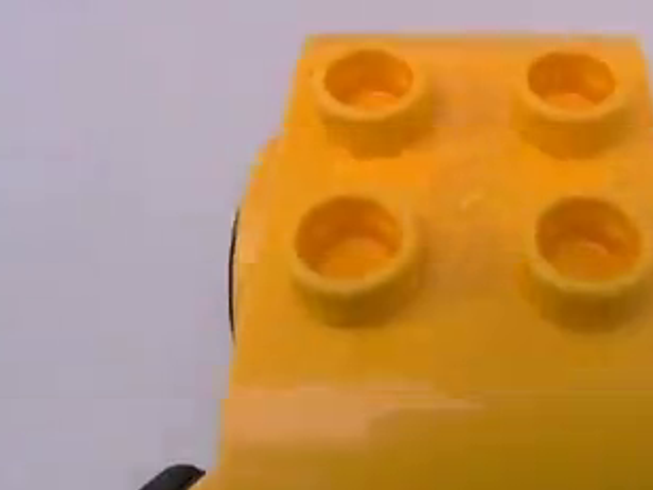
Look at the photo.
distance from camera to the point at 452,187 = 70 millimeters.
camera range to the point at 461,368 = 60 millimeters.
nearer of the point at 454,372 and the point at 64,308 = The point at 454,372.
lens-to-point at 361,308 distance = 63 millimeters.
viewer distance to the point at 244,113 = 172 millimeters.
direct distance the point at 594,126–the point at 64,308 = 118 millimeters.
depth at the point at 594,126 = 69 millimeters.
